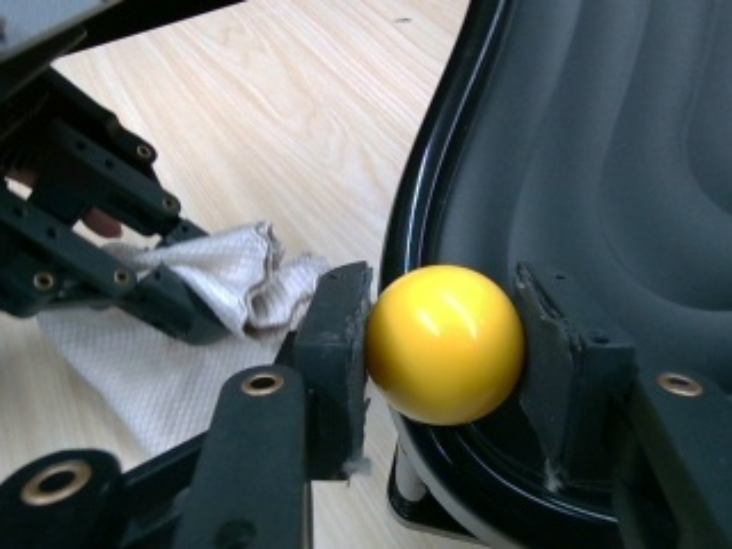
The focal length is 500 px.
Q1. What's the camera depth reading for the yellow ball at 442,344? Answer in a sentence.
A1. The yellow ball at 442,344 appears at a camera distance of 87 mm.

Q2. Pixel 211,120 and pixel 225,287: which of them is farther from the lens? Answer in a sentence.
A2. Ranking pixel 211,120 and pixel 225,287 by depth, the farther comes out as pixel 211,120.

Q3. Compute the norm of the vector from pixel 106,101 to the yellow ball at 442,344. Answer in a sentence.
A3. A straight line from pixel 106,101 to the yellow ball at 442,344 would be 378 mm long.

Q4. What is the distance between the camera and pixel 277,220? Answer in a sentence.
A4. The depth at pixel 277,220 is 300 mm.

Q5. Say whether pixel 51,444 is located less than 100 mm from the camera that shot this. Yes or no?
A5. No

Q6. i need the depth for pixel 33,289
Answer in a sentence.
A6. From the lens, pixel 33,289 is about 155 mm away.

